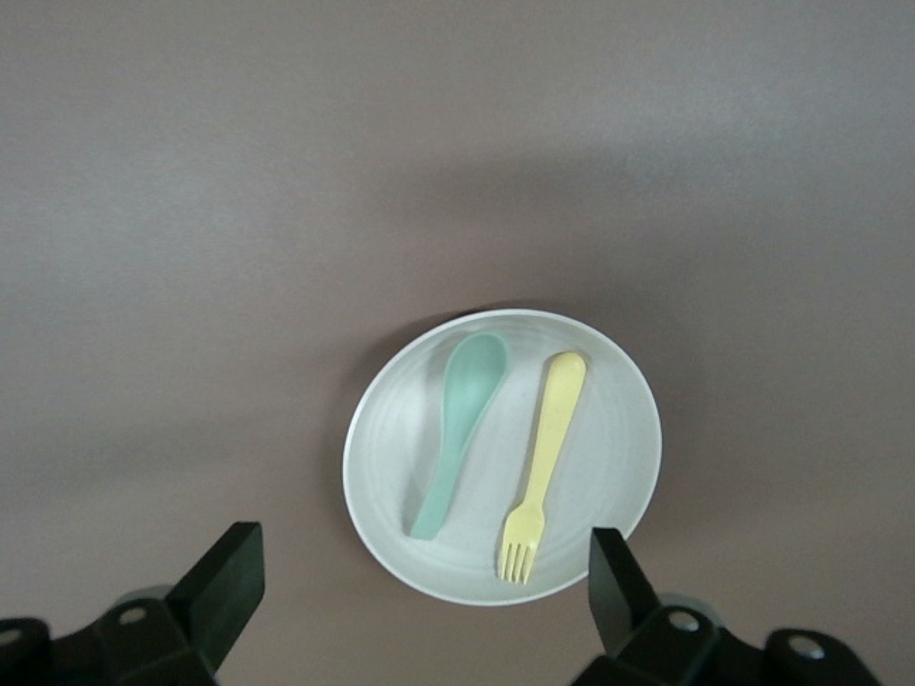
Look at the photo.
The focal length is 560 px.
Which half, bottom or top, does the pale round plate seen at <608, 465> occupy after the frame is given a three-quarter turn clockwise?
top
Suppose a hand presses on the camera-view right side of the fork seen at <525, 522> and shoves it sideways; will the fork seen at <525, 522> go toward the gripper or away from the gripper?
toward the gripper
To move the pale round plate seen at <608, 465> toward the middle of the image, do I slide it left or right?
left
